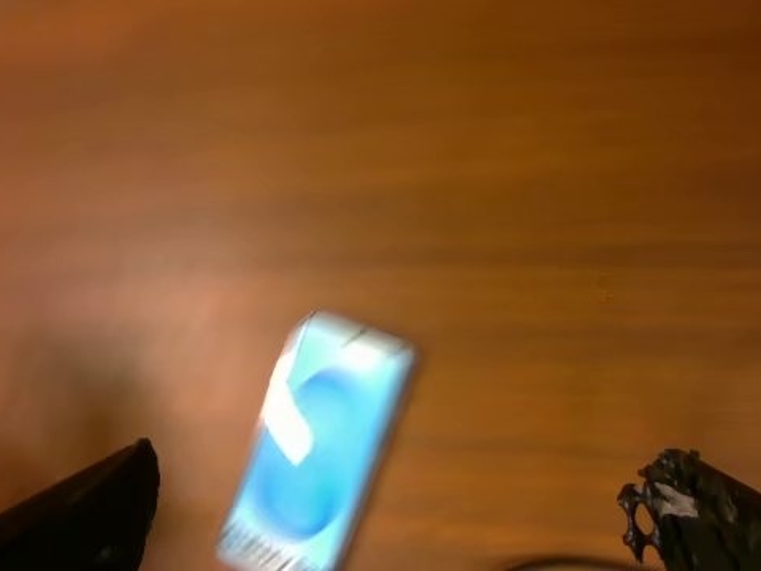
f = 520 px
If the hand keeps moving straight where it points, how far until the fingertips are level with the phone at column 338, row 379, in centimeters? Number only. 16.1
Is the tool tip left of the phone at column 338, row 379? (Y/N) N
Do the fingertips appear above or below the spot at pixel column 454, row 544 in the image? above
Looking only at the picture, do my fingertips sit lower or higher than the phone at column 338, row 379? lower
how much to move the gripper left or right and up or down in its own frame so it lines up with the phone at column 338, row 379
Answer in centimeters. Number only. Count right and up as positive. [-3.8, -9.2]
